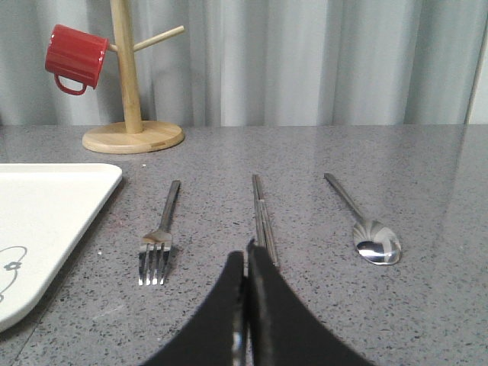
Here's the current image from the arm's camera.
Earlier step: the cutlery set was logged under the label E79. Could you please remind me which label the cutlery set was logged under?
The cutlery set was logged under the label E79.
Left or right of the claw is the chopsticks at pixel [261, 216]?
right
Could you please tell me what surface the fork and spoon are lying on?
A speckled grey surface
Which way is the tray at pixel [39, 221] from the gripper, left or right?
left
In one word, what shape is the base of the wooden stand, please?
Round
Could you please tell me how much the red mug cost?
I'm sorry, but I can't tell the mug's price from the photo.
